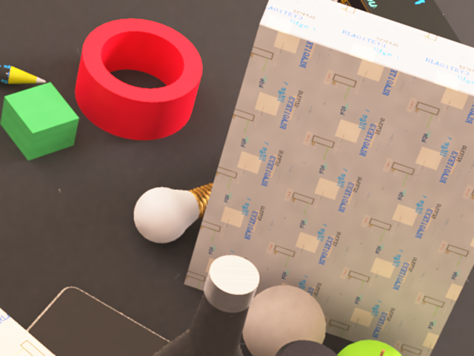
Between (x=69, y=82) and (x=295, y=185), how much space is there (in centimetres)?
32.9

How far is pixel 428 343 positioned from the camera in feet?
4.298

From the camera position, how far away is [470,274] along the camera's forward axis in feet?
4.640

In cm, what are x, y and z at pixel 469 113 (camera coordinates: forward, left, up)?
(114.1, -16.5, 4.5)

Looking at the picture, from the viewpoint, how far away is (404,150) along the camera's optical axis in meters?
1.179

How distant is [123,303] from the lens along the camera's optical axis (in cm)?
130.9

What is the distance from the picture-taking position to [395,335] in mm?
1314

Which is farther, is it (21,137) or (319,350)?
(21,137)

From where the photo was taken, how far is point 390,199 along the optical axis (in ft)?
3.985

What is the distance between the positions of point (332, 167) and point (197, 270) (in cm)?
17.5

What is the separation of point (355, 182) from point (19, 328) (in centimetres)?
27.6

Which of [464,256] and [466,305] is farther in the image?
[466,305]

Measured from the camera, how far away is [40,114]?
139.0 centimetres

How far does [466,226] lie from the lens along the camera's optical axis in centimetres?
121.4

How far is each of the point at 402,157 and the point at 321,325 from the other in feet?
0.542

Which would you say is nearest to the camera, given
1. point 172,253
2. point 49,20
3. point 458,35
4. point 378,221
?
point 378,221

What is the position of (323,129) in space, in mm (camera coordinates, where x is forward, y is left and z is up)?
(1185, -64, 36)
